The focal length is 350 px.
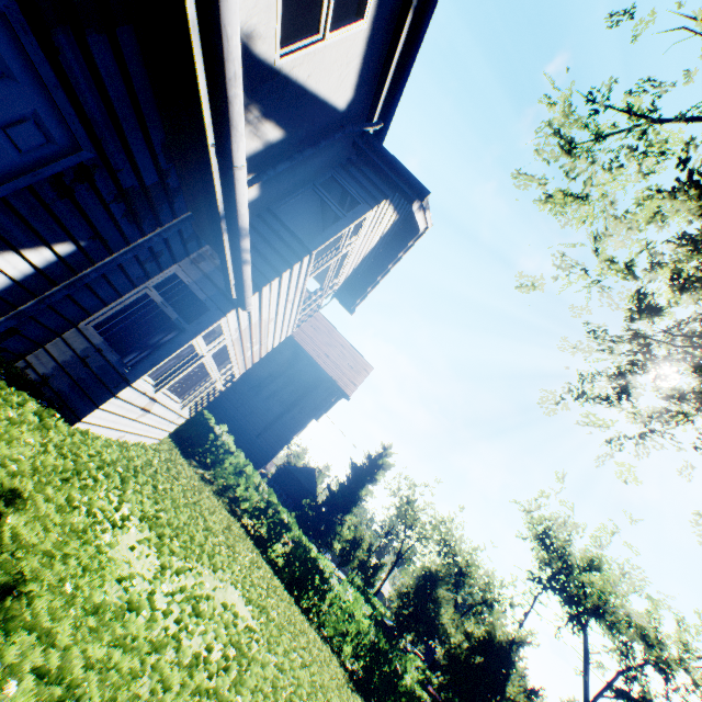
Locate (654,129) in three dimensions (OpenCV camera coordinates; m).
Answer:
(9.13, -6.66, 10.57)

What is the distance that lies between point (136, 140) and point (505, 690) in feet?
71.1

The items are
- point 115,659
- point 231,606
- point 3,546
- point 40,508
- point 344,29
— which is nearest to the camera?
point 3,546

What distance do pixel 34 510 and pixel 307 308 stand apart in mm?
6942

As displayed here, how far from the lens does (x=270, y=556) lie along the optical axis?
12648 millimetres

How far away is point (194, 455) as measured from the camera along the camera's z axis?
12.9m

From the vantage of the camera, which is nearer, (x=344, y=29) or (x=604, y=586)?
(x=344, y=29)

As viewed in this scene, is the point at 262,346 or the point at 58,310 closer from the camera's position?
the point at 58,310

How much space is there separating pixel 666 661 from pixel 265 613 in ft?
124

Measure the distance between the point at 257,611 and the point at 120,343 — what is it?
18.6 ft

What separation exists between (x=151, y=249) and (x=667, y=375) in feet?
60.8

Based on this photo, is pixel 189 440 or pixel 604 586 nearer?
pixel 189 440

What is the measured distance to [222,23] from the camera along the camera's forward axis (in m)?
1.80

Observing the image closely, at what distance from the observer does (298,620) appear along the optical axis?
32.2ft

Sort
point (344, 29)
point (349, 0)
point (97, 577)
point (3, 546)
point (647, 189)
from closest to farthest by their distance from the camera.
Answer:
point (3, 546), point (97, 577), point (344, 29), point (349, 0), point (647, 189)

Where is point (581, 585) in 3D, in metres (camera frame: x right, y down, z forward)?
(20.31, 20.60, 30.88)

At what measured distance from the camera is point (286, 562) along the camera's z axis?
1255 cm

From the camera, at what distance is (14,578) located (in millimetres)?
2260

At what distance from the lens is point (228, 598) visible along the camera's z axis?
6051mm

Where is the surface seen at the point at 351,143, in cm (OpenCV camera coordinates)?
(1, -396, 669)

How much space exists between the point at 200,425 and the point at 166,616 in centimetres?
1002

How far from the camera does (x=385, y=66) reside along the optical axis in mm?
5516

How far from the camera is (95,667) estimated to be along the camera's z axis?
2420mm
